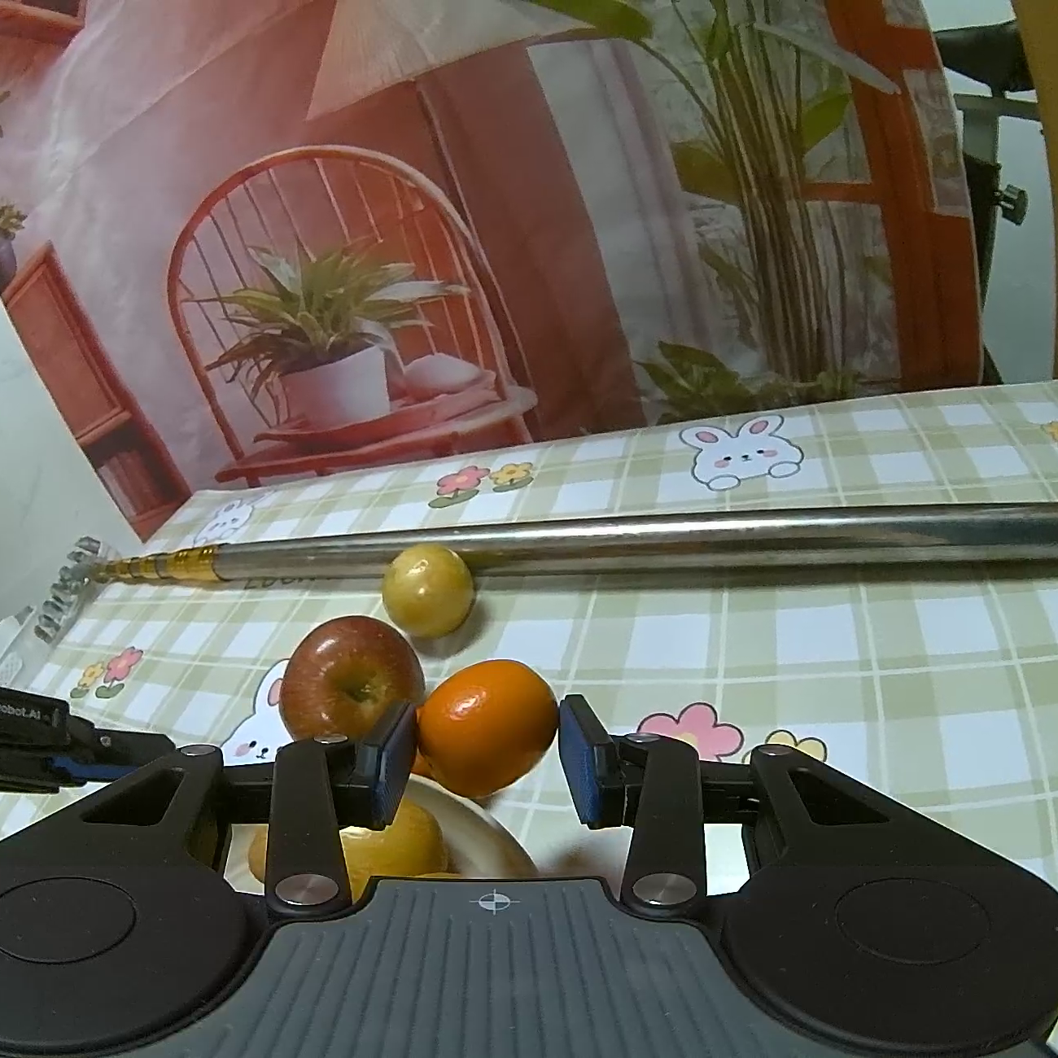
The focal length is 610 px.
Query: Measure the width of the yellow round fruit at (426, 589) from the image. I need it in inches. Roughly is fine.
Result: 2 inches.
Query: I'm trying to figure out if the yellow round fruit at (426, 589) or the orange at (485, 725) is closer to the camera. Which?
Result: The orange.
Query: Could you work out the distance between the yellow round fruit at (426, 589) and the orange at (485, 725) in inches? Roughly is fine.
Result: 7 inches.
